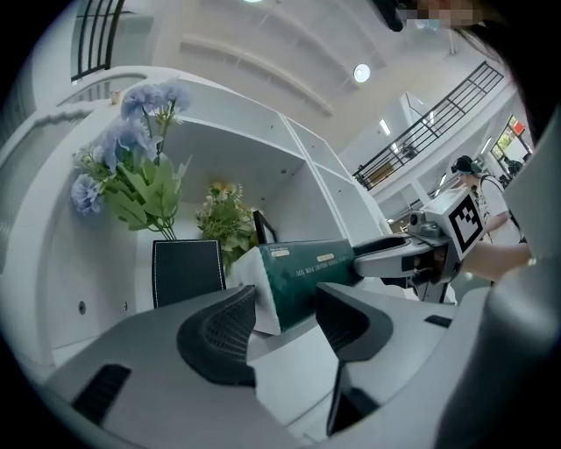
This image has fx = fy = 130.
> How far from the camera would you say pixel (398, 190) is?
It's about 295.0cm away.
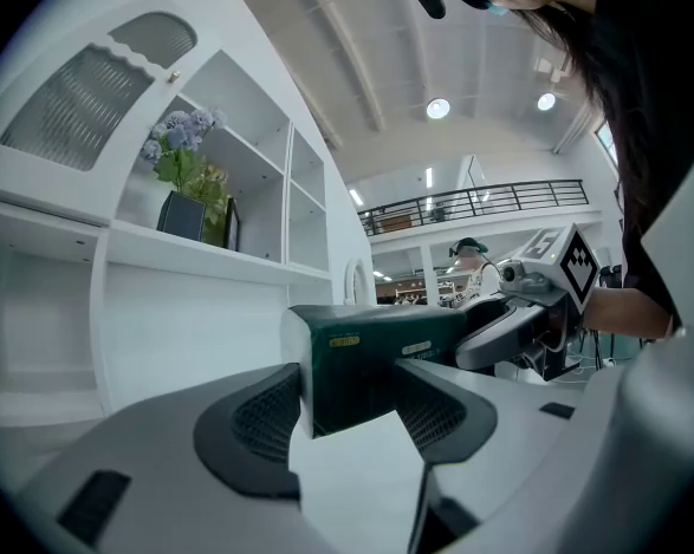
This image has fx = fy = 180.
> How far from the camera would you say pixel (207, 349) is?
It's about 45.4cm away.
